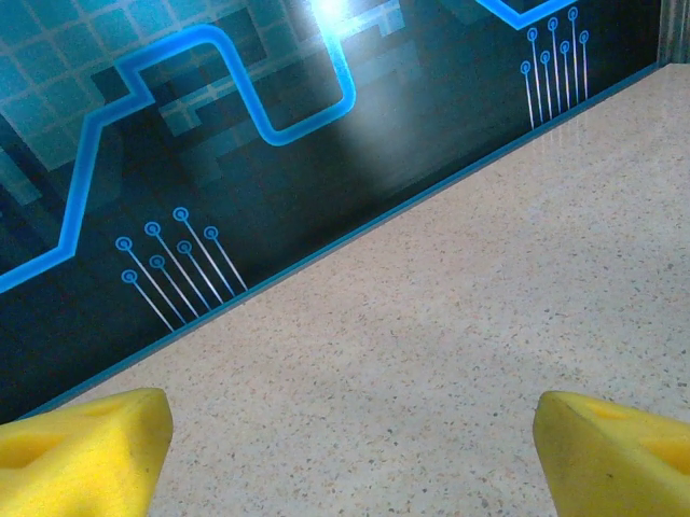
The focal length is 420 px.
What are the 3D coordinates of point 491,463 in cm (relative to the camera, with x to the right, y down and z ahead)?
(9.8, 13.8, 27.9)

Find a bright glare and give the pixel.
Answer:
[335,12]

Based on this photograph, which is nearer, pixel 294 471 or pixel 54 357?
pixel 294 471

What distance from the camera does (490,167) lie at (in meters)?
0.58

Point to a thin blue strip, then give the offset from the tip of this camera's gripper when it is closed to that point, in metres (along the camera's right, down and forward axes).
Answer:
(350, 236), offset (0.007, -0.064, 0.497)

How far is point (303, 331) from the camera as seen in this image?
0.45m

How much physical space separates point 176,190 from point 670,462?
19.81 inches

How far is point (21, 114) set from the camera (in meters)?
0.41

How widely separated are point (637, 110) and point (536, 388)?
47.6 centimetres

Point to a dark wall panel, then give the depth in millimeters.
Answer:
(217, 129), 480 millimeters

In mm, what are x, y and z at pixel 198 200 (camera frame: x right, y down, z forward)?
(-176, -69, 506)

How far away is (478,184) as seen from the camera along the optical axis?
560 mm

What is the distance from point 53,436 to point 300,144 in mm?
484

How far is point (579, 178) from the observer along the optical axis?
0.49m

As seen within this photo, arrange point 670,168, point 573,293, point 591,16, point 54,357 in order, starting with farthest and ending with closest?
point 591,16
point 54,357
point 670,168
point 573,293

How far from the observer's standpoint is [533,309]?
0.37 meters

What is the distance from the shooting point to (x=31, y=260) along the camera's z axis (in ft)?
1.52

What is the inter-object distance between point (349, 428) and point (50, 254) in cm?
38.8

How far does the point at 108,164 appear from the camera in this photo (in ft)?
1.49

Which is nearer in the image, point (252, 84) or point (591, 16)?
point (252, 84)
